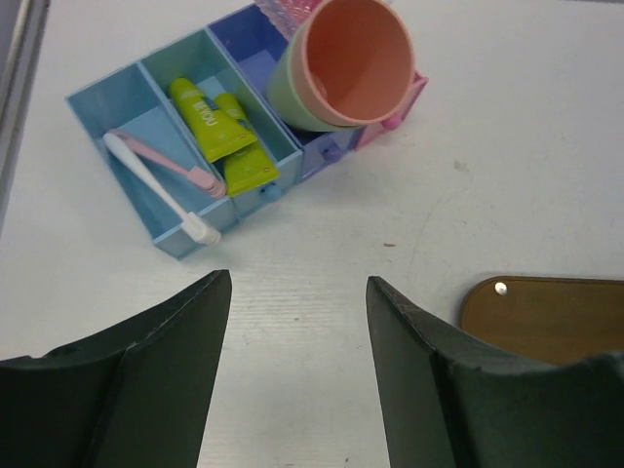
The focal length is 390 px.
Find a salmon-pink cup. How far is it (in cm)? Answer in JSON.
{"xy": [354, 63], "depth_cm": 32.4}
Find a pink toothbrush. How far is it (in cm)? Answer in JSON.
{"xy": [200, 177], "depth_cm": 30.9}
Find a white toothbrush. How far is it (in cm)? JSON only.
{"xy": [202, 233], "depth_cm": 29.6}
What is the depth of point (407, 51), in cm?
27.3
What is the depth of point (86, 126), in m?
0.344
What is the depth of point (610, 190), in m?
0.443
